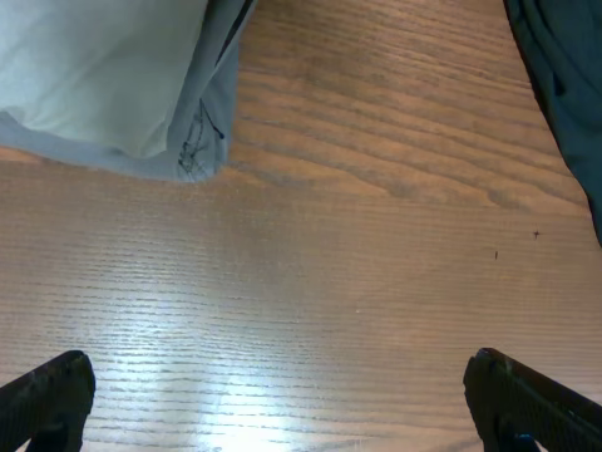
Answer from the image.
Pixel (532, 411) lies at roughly 7.4 cm from the camera.
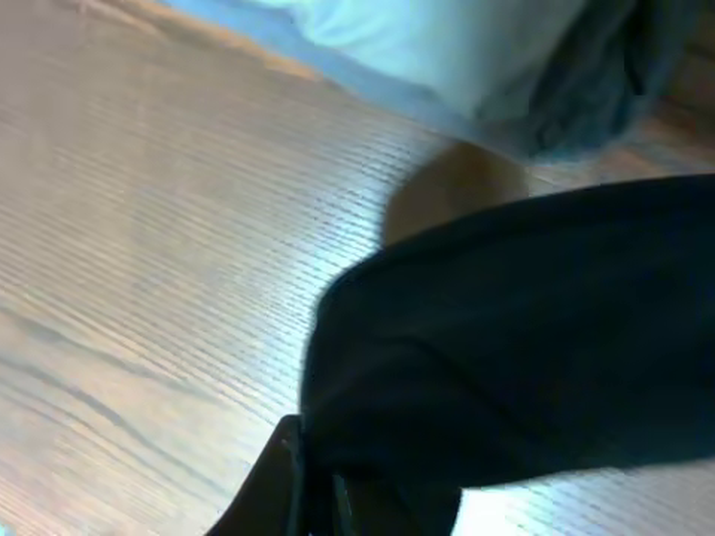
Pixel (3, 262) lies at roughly 28.3 cm from the camera.
